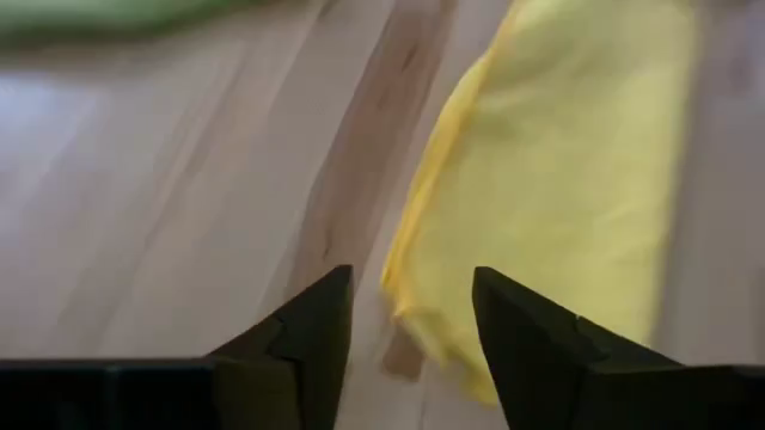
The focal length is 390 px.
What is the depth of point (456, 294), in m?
0.215
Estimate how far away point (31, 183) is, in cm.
20.6
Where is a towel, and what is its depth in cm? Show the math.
Position in the image: (562, 179)
Edges: (414, 175), (672, 215)
Apparent size = √((672 - 414)² + (215 - 175)²) = 261 px
Physical size ≈ 16.6 cm
Depth = focal length × physical size / apparent size = 390 × 16.6 / 261 = 24.8 cm
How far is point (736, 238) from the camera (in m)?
0.243
